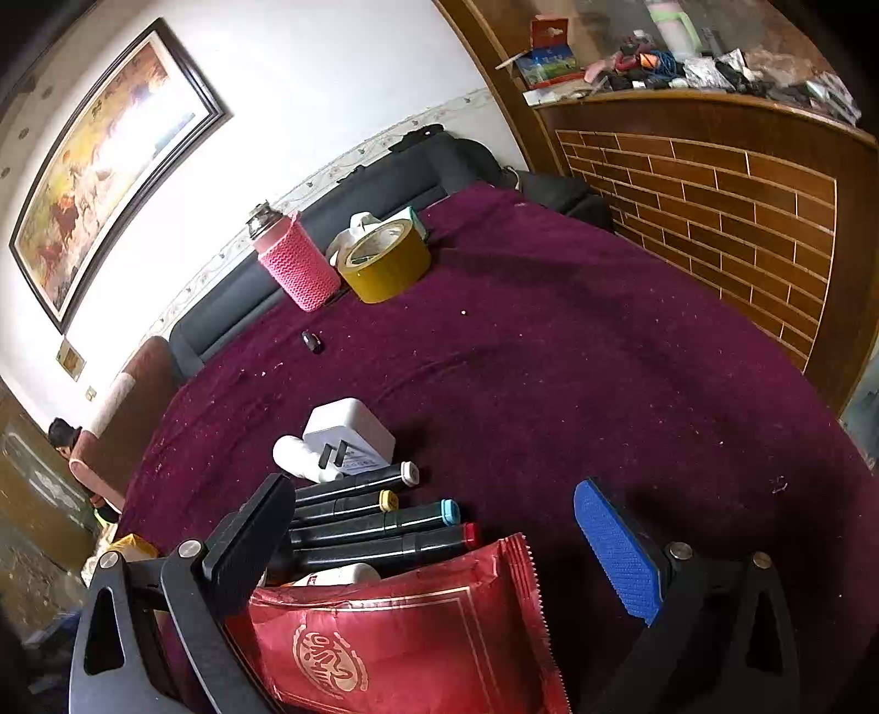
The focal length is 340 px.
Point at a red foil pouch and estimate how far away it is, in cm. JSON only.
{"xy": [453, 635], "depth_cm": 8.9}
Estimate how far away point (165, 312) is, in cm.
149.2
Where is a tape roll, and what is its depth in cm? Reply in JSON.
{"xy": [391, 256], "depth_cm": 35.2}
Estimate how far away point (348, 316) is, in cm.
40.3
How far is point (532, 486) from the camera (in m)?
0.153
